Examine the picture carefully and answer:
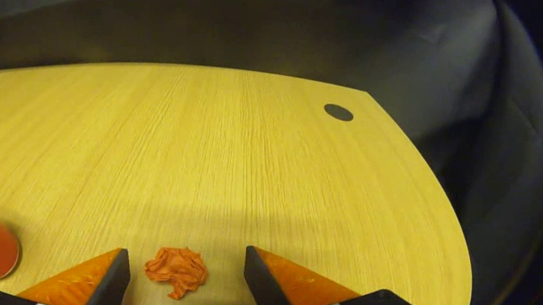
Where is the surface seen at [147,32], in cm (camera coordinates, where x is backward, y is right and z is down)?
(-40.1, -23.2, -28.7)

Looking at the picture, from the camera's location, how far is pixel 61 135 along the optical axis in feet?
0.754

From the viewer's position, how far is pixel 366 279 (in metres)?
0.200

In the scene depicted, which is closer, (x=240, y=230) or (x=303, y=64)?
(x=240, y=230)

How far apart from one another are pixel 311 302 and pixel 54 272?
189mm

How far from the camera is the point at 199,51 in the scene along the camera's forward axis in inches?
18.35

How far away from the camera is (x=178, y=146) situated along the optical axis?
274 mm

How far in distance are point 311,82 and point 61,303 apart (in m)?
0.589

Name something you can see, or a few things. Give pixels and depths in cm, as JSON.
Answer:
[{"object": "desk", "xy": [194, 141], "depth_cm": 28.8}]

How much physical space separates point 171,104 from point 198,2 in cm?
24.1

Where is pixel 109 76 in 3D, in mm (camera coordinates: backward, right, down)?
(-384, -305, -178)

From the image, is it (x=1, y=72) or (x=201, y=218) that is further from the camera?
(x=1, y=72)

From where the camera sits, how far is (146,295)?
0.443ft

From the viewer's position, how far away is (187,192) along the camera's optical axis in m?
0.224

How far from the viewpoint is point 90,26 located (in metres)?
0.347

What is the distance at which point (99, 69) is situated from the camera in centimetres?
40.3

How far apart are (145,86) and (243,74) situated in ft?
0.702

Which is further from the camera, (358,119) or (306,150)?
(358,119)
